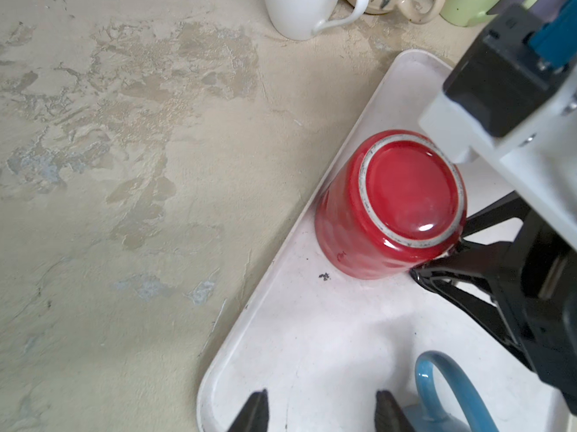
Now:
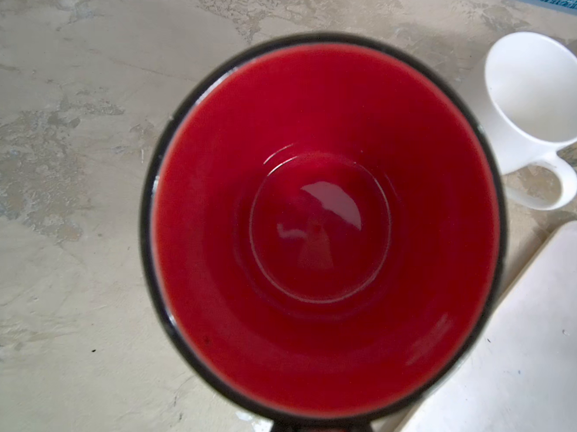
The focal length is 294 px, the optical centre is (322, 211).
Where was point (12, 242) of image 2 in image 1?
out of view
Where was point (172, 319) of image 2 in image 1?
moved
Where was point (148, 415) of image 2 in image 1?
[8, 312]
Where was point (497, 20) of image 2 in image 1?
out of view
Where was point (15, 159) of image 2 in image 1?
out of view
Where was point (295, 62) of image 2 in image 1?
moved
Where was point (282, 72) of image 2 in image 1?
moved
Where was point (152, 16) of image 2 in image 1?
out of view
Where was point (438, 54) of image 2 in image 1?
out of view
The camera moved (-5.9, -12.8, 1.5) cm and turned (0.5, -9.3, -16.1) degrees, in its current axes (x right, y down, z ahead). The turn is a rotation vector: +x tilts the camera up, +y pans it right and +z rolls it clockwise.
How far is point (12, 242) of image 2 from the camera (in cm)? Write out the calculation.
Same point in image 1: out of view, so can't triangulate
Depth by eye ~ 22.6 cm
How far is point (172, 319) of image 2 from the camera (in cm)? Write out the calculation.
Same point in image 1: it moved, so can't triangulate
Depth by eye ~ 6.7 cm
